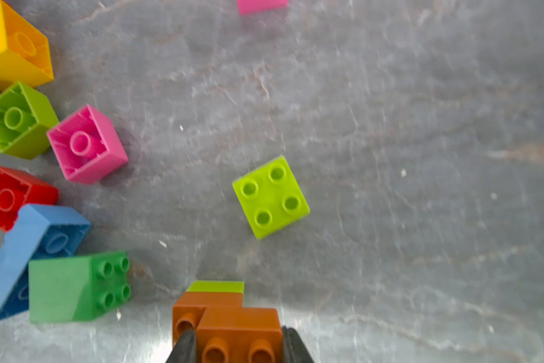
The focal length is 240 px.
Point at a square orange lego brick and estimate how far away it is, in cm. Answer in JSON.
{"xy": [238, 362], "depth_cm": 8.4}
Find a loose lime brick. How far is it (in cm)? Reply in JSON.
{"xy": [270, 196], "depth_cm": 12.6}
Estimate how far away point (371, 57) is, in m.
0.14
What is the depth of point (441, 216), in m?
0.13
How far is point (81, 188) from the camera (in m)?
0.17
